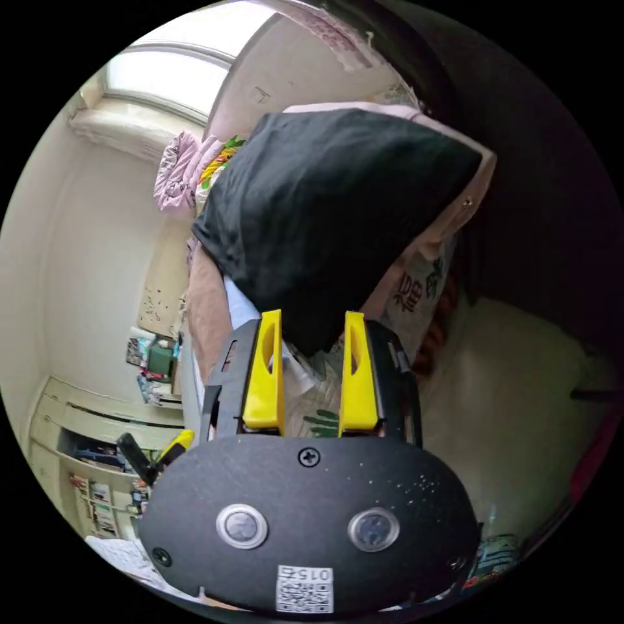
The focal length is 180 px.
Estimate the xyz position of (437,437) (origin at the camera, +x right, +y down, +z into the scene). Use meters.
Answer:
(0.408, 0.394, 0.426)

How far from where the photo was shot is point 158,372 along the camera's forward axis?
1838mm

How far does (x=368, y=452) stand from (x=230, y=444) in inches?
1.69

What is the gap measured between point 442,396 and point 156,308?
2834mm

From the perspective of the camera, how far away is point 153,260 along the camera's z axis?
68.11 inches

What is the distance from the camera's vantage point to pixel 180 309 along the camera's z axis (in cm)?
170.1

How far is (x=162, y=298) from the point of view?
187.3cm

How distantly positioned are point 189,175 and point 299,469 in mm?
1327

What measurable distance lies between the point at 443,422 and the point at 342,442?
2.099 feet

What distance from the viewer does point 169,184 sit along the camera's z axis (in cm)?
70.4

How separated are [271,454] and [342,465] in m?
0.02

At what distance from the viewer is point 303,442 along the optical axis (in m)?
0.05

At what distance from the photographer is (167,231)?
1734mm

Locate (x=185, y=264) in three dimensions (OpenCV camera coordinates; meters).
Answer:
(-1.575, -0.633, 1.912)

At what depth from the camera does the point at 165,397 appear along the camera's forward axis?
5.990 ft

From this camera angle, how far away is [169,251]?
1.80 meters

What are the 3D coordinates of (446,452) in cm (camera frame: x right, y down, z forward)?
(43.2, 43.7, 38.4)
